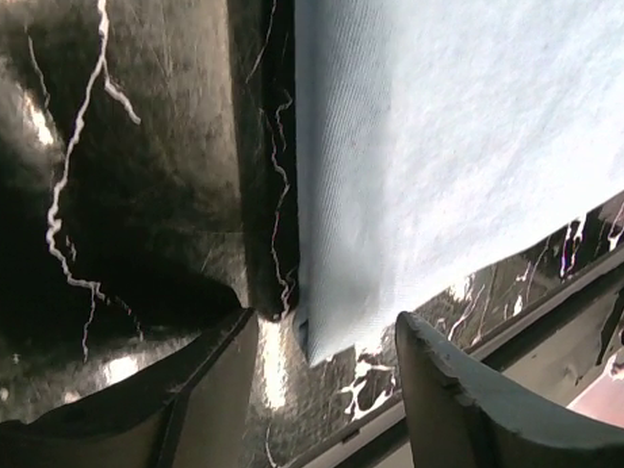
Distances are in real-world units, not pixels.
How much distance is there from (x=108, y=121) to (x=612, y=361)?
488 millimetres

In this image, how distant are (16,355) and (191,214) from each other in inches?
1.88

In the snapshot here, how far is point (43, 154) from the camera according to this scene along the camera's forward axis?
0.100 m

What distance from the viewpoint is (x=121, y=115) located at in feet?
0.346

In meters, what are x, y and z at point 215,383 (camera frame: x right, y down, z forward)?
(-0.019, 0.029, 0.103)

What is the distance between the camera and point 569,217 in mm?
218

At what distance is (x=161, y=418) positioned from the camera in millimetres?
74

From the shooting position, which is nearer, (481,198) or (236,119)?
(236,119)

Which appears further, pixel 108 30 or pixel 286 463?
pixel 286 463

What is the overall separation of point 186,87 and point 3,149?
0.119 ft

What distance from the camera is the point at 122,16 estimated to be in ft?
0.322

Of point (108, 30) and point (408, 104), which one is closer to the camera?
point (108, 30)

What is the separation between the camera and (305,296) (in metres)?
0.147

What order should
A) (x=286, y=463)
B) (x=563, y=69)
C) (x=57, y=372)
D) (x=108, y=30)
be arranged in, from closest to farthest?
(x=108, y=30) < (x=57, y=372) < (x=563, y=69) < (x=286, y=463)

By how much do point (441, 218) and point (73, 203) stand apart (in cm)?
10.1

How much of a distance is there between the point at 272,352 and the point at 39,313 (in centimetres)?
7.2

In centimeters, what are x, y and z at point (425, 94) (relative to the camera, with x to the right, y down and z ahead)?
(2.8, -3.5, 13.1)

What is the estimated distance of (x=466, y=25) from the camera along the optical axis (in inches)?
5.12

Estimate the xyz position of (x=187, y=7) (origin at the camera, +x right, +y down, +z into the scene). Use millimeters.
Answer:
(-24, -44, 105)

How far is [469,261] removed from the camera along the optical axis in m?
0.179

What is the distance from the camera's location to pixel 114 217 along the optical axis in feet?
0.373

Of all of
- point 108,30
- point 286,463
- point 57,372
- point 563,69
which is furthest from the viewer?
point 286,463

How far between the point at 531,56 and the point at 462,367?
100 millimetres
